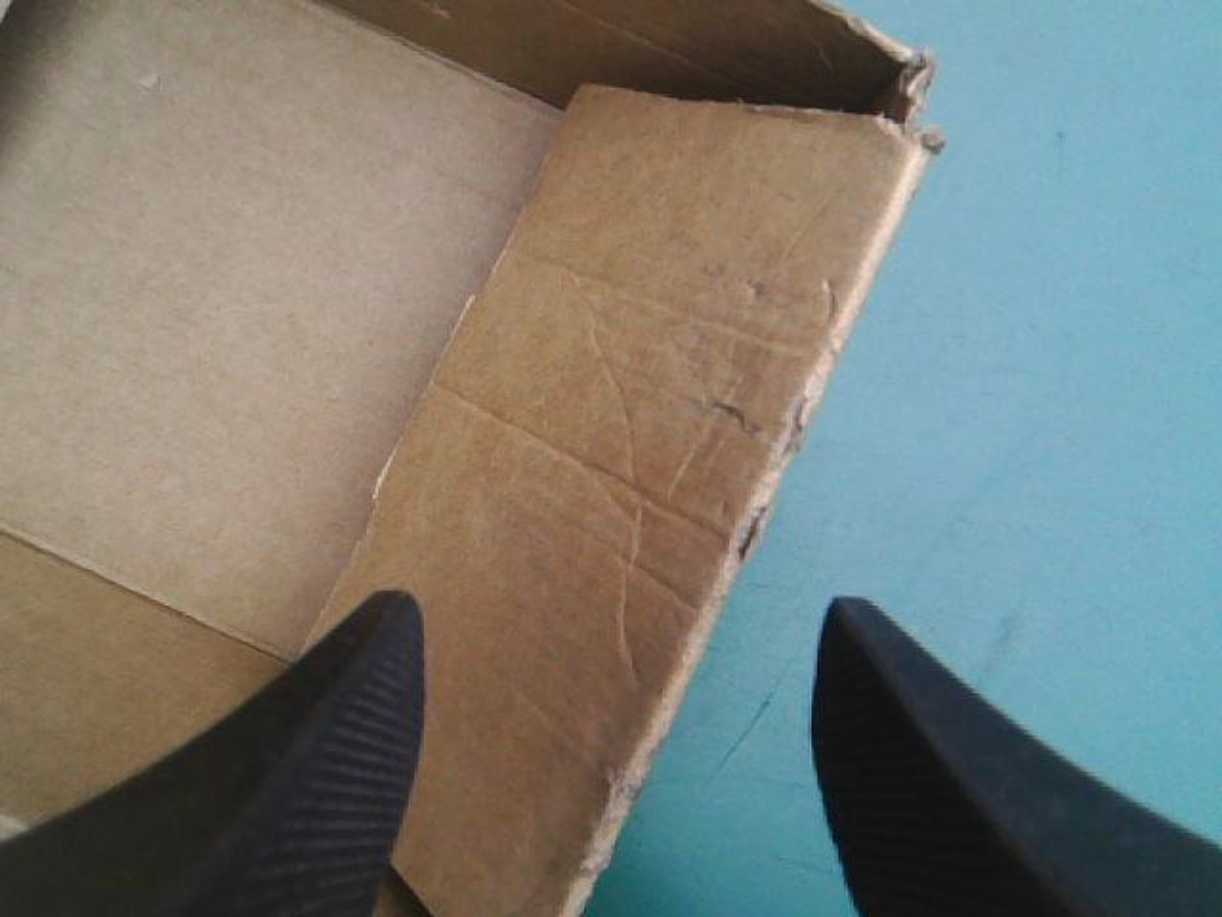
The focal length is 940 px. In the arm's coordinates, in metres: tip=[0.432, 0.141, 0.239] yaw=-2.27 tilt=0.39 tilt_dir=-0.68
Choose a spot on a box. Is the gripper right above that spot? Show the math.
Box: at (545, 253)
Spot straight below the gripper: (617, 594)
Gap right in the image ~ -0.020 m
Gap up in the image ~ 0.076 m
Image right, in the arm's axes = (cos(yaw), sin(yaw)) = (cos(-2.27), sin(-2.27)) = (-0.644, -0.765)
Image up, in the arm's axes = (-sin(yaw), cos(yaw)) = (0.765, -0.644)
Move = gap right * image right + gap up * image up = -0.020 * (-0.644, -0.765) + 0.076 * (0.765, -0.644) = (0.071, -0.034) m
Target = tip + move = (0.432, 0.141) + (0.071, -0.034) = (0.503, 0.107) m
Length of the move = sqrt(0.071**2 + (-0.034)**2) = 0.079 m
Lined up (within 0.02 m)? 0.079 >= 0.02, so no
